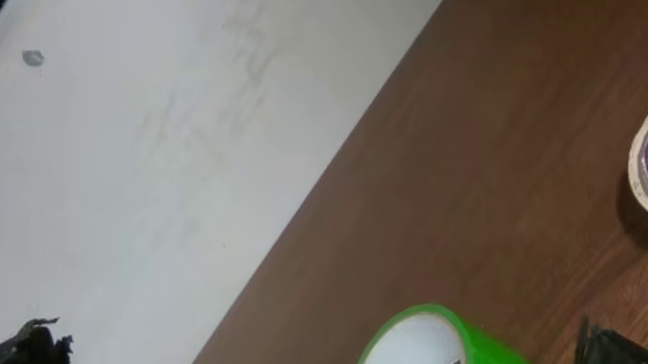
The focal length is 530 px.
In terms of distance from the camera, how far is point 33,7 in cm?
52.8

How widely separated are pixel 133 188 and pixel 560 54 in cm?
45.7

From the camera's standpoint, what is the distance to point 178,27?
1.863 ft

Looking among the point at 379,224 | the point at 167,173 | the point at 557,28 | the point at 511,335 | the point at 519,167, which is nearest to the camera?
the point at 511,335

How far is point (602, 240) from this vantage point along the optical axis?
0.275m

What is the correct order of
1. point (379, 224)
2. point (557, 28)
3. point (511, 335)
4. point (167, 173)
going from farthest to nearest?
point (167, 173), point (379, 224), point (557, 28), point (511, 335)

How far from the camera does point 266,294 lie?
23.45 inches

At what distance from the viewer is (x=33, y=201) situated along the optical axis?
0.577m

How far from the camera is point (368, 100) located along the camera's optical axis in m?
0.647

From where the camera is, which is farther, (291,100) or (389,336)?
(291,100)

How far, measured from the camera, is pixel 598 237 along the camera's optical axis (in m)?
0.278

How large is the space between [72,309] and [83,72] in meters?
0.275

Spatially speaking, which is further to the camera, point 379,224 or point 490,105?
point 379,224

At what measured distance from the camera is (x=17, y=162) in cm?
56.2

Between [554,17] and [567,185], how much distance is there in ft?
0.570

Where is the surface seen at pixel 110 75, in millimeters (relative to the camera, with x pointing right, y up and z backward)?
(-230, 114, -563)

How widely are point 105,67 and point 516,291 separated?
18.36 inches

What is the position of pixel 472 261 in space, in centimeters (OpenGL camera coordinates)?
(9.7, -5.2, -34.9)

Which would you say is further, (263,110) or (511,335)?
(263,110)

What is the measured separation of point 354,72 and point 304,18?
8.8 centimetres

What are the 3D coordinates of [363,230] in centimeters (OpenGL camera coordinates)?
(3.6, -4.5, -49.2)

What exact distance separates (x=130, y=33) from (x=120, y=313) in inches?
12.81

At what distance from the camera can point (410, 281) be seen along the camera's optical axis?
1.286 ft
